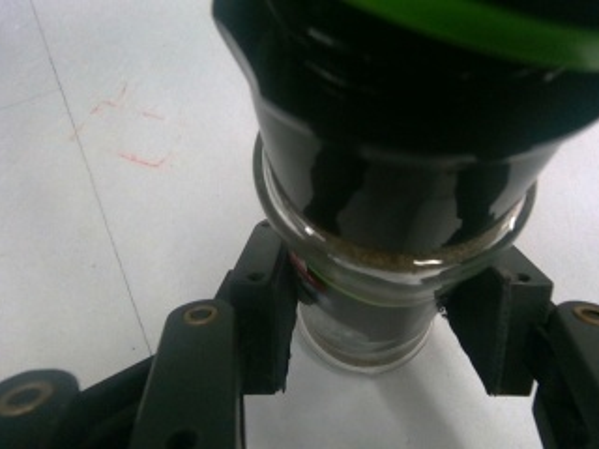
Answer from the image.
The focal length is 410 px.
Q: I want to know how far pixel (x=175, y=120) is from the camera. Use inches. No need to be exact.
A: approx. 7 in
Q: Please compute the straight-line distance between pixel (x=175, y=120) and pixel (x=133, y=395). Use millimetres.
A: approx. 132 mm
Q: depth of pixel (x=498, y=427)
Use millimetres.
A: approx. 108 mm
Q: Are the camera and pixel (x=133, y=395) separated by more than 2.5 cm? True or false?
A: true
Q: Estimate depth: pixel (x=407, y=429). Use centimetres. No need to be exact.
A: approx. 11 cm
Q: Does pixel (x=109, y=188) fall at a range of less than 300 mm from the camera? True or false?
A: true
